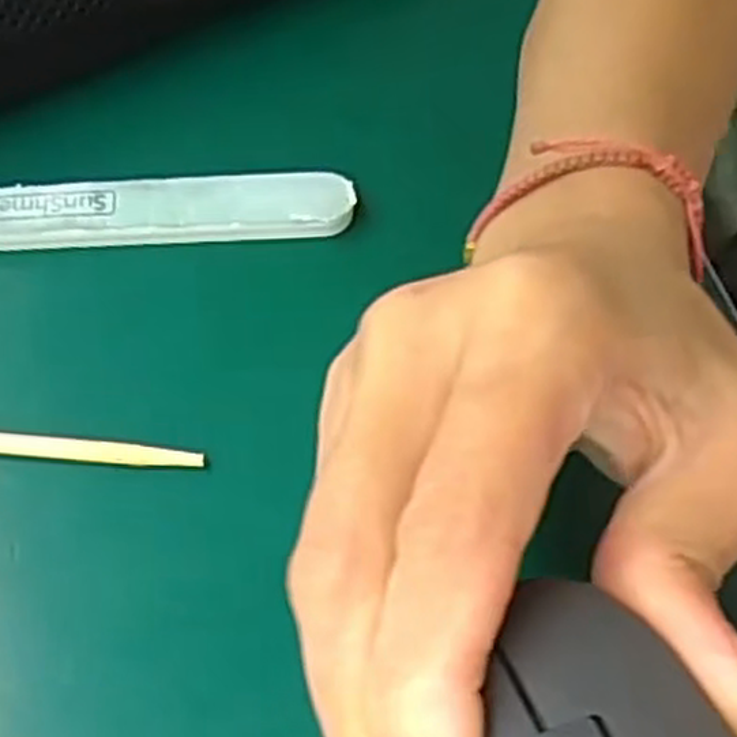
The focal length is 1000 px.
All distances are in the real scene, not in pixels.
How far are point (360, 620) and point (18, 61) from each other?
22.1 cm

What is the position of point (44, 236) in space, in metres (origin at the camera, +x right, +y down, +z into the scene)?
(-0.095, -0.039, 0.283)

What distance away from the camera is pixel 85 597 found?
233 millimetres

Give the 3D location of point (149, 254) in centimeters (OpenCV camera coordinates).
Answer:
(-6.5, -3.4, 29.1)

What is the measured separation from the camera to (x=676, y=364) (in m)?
0.18

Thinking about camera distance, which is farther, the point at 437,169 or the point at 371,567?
the point at 437,169

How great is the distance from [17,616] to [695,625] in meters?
0.15

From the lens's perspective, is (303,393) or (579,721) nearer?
(579,721)

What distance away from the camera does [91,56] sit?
30.4 cm

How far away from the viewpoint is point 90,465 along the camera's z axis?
25.0 centimetres

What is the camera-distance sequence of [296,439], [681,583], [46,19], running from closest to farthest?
[681,583], [296,439], [46,19]

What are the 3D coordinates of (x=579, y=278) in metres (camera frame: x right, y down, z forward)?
(0.032, -0.014, 0.166)

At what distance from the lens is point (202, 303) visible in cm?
28.1

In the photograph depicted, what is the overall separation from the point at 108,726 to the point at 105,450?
0.07 m

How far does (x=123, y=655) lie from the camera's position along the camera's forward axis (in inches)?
8.94

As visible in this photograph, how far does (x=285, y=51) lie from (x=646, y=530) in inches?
8.33

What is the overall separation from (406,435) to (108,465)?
0.12 m

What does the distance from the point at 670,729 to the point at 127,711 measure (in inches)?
4.94

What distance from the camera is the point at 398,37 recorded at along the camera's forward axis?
0.34 metres

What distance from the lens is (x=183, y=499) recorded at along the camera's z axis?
9.81 inches

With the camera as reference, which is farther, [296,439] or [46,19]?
[46,19]

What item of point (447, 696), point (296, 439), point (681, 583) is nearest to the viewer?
point (447, 696)

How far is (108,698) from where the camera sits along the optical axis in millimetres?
222
